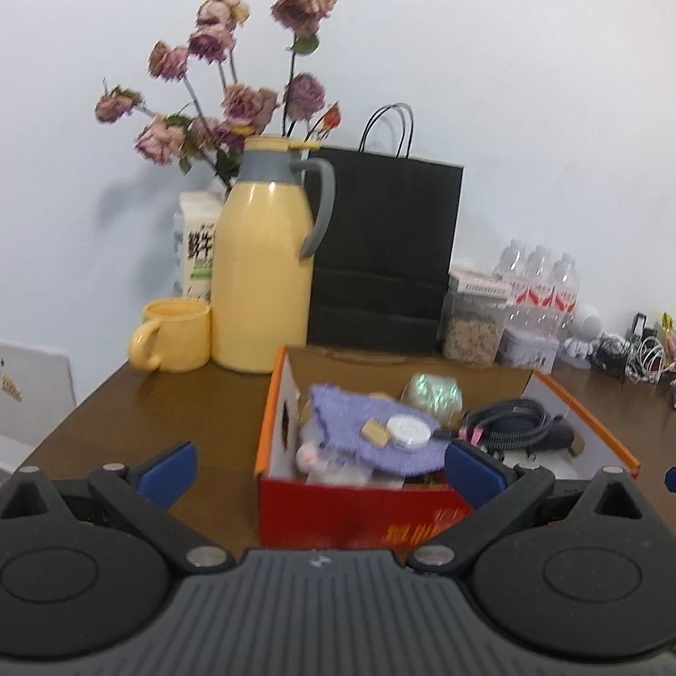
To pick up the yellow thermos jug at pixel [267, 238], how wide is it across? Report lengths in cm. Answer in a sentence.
The width across the yellow thermos jug at pixel [267, 238] works out to 13.2 cm.

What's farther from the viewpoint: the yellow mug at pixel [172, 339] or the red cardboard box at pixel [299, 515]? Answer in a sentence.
For the yellow mug at pixel [172, 339] versus the red cardboard box at pixel [299, 515], the deeper object is the yellow mug.

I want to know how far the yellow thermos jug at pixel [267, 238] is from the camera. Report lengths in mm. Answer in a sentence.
The depth of the yellow thermos jug at pixel [267, 238] is 467 mm.

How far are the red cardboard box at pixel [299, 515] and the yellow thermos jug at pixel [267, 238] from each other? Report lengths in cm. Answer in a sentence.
A string stretched from the red cardboard box at pixel [299, 515] to the yellow thermos jug at pixel [267, 238] would measure 34.0 cm.

